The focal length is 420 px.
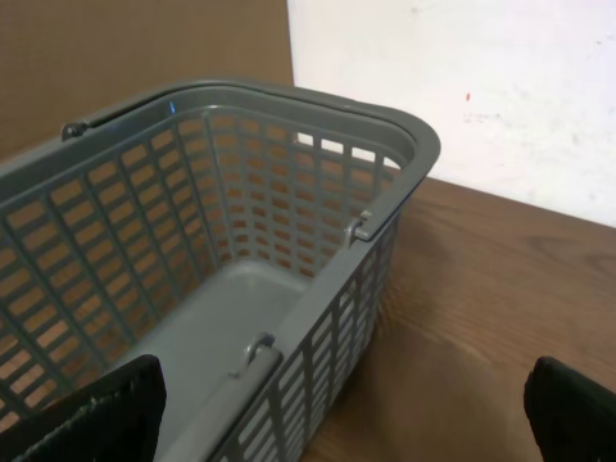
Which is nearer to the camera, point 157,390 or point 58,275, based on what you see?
point 157,390

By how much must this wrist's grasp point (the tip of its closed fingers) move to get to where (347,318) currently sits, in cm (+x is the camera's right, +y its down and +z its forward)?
(2.4, 3.5, 23.0)

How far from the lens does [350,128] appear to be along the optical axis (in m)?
0.392

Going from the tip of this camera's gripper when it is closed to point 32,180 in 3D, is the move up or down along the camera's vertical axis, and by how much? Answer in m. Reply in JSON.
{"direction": "up", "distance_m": 0.075}

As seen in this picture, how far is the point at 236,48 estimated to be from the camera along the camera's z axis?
68.4 centimetres

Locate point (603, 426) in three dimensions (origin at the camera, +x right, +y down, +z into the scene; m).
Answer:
(0.049, 0.033, 0.065)

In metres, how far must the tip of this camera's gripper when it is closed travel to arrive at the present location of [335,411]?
0.387

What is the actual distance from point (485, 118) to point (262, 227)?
41.8cm

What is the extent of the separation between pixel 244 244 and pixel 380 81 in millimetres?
403

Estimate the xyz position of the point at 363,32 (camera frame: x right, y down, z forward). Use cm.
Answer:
(9.8, -34.3, 71.4)

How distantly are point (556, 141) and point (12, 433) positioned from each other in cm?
73.3

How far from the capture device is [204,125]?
470mm

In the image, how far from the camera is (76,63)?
48.8cm

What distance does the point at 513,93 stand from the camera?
24.64 inches

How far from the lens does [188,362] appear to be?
0.477 metres

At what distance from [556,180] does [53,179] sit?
2.270 feet

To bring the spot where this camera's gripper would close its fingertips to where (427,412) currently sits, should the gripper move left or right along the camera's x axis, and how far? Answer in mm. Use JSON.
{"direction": "right", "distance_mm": 122}

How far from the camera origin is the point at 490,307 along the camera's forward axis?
537mm

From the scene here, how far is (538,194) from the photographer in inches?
27.06

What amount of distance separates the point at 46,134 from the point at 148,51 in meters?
0.165

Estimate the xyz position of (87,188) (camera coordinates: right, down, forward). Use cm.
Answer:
(-19.6, -3.8, 39.0)

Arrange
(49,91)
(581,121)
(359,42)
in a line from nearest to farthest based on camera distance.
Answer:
(49,91) < (581,121) < (359,42)

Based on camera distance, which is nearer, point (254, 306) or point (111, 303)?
point (111, 303)

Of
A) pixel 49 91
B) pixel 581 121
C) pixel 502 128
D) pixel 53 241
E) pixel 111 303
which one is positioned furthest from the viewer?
pixel 502 128

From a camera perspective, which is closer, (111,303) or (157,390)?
(157,390)

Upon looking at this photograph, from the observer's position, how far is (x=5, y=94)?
443mm

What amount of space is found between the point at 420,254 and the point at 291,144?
293 mm
